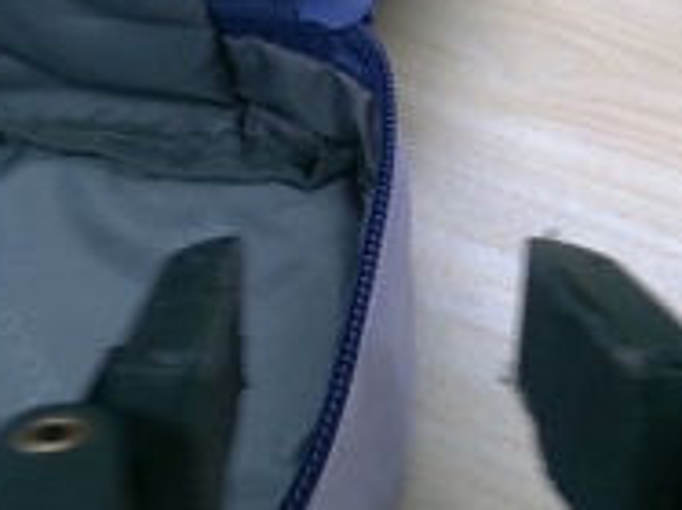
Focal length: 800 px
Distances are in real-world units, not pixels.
The point at <56, 475> is how far from the point at <680, 304>?
The segment joining the point at <680, 304> and the point at <56, 475> has a length of 13.3 cm.

How far into the scene is the point at <20, 20>, counting from the camera?
The distance from the camera to the point at <20, 20> is 16.4 cm.

the point at <56, 475> further than 20 cm from cam
True or false?
false

Checking: how far is the point at <680, 304> from my camera right now?
The image puts the point at <680, 304> at a depth of 16.0 cm.

